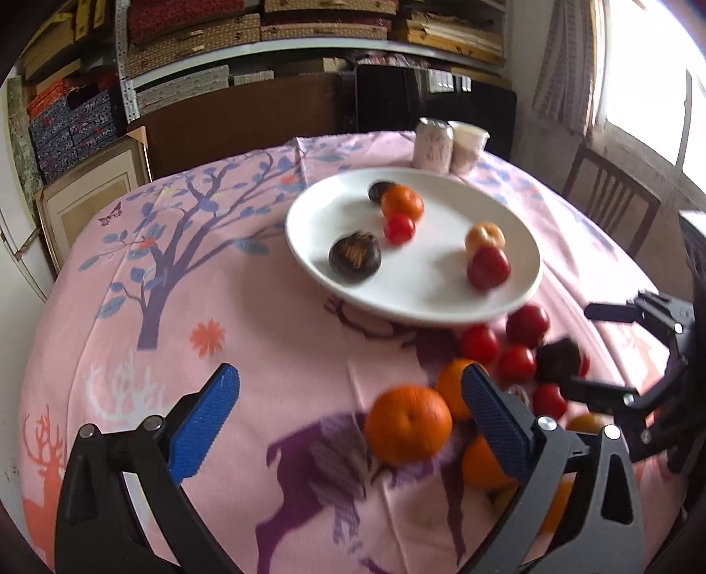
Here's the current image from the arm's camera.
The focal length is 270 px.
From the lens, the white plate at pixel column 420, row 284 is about 226 mm away.
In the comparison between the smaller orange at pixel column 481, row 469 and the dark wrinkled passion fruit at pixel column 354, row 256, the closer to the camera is the smaller orange.
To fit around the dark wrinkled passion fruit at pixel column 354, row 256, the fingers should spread 42 mm.
